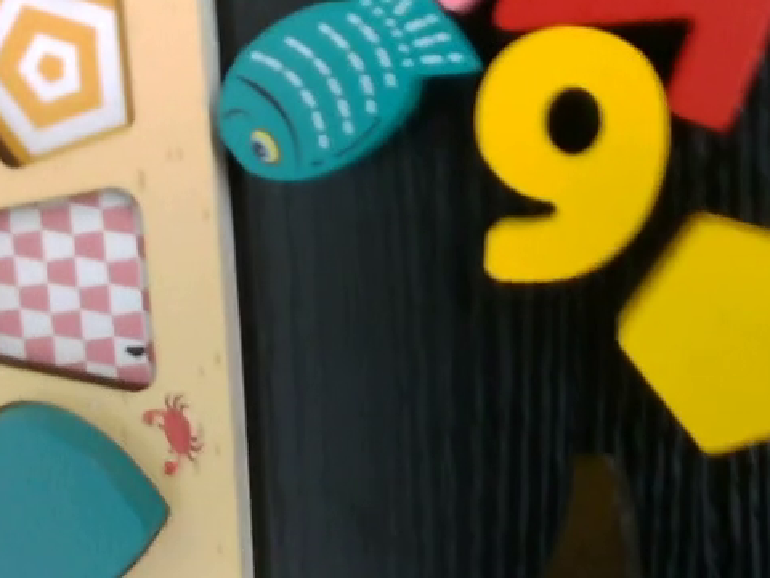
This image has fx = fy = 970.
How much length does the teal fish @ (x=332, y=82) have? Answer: 4 cm
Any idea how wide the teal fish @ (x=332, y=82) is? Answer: 2 cm
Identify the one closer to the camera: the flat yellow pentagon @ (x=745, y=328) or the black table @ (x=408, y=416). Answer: the flat yellow pentagon
